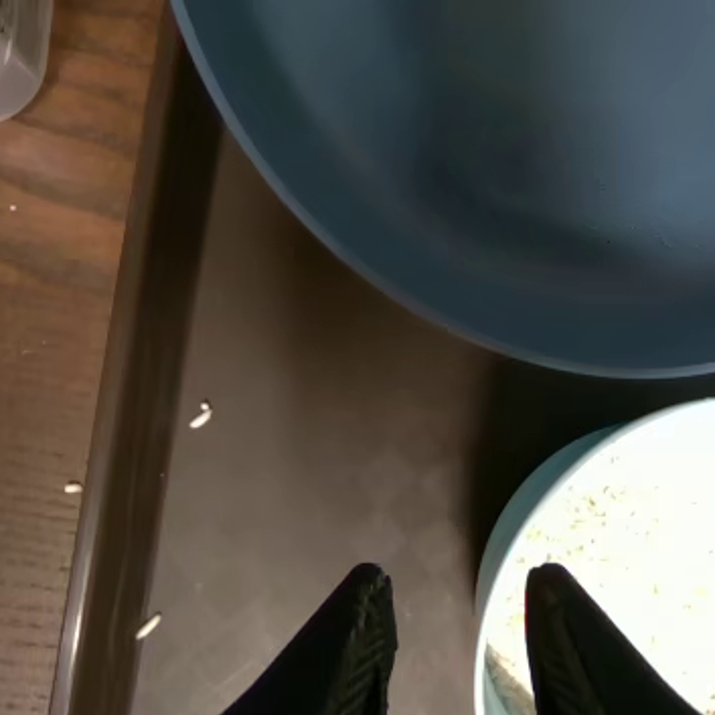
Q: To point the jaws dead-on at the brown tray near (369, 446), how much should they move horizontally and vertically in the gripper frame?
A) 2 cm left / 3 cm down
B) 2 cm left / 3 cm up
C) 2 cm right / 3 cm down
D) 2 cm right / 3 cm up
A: A
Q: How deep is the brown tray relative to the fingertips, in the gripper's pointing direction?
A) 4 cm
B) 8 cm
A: B
